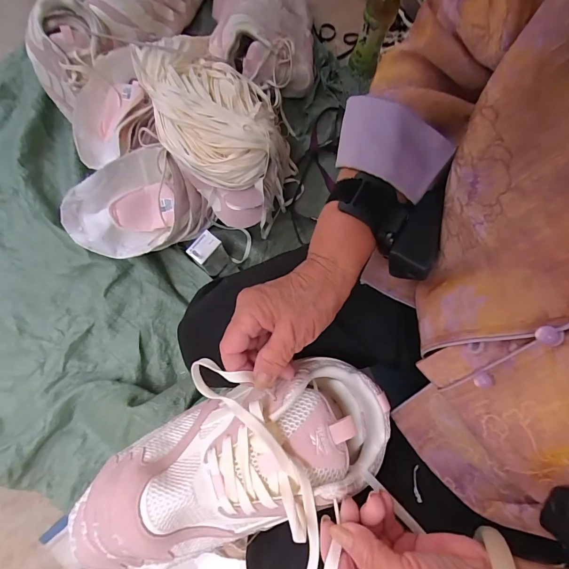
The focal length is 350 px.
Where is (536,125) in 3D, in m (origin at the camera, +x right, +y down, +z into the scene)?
(0.134, -0.084, 0.188)

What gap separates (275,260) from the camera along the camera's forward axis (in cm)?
39.7

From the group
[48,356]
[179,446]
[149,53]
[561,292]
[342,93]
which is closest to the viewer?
[561,292]

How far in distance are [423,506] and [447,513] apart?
0.060 feet

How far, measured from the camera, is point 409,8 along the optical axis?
2.987ft

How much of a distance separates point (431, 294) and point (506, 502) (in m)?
0.179

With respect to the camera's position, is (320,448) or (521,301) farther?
(320,448)

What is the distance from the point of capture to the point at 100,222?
2.081 feet

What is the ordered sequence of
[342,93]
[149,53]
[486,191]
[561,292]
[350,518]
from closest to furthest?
1. [561,292]
2. [486,191]
3. [350,518]
4. [149,53]
5. [342,93]

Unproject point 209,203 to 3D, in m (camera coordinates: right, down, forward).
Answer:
(-0.145, -0.156, 0.684)

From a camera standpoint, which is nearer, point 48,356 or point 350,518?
point 350,518

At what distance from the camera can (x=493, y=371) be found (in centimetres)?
20.9

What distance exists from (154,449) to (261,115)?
1.659 feet

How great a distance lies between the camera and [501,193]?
21.6 cm

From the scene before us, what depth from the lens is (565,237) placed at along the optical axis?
7.35 inches

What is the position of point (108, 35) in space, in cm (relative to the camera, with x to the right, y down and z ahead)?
(-32.7, -46.3, 65.8)

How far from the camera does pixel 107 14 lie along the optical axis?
0.719m

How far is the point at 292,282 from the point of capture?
0.265 metres

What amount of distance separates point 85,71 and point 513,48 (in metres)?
0.730

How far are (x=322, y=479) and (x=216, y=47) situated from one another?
72.1cm

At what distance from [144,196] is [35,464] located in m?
0.529

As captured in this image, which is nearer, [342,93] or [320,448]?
[320,448]

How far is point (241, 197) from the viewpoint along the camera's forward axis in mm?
630
